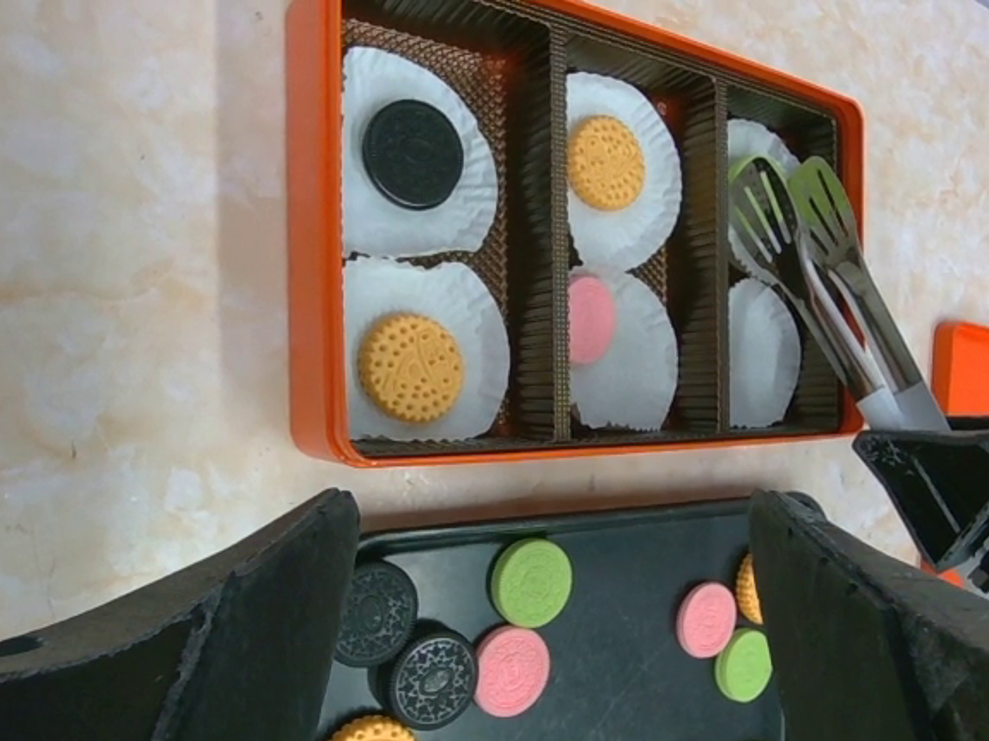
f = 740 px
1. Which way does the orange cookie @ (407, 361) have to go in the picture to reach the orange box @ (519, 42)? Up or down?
Up.
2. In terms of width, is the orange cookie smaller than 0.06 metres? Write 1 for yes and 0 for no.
1
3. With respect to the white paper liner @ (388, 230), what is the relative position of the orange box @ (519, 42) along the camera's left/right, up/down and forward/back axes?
Right 0.057 metres, up 0.091 metres, forward 0.014 metres.
